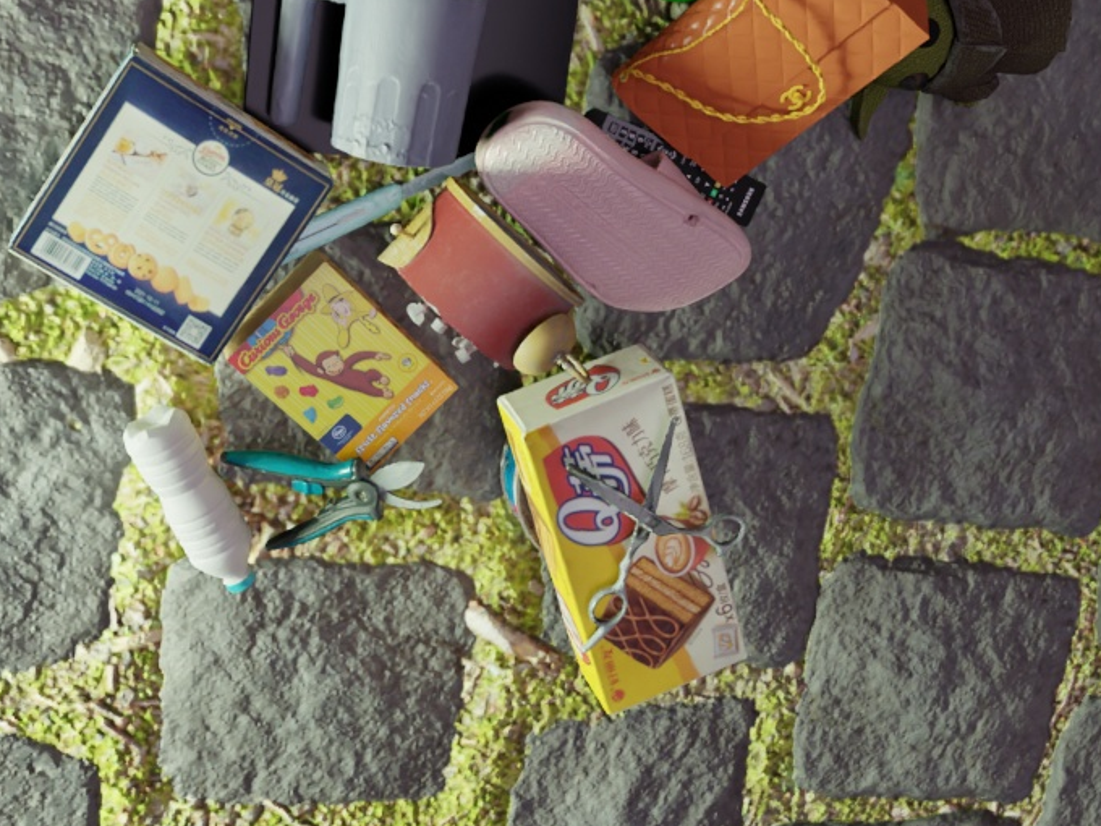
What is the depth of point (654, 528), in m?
0.957
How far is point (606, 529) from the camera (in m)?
0.974
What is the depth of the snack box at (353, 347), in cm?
97.7
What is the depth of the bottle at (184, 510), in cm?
97.7
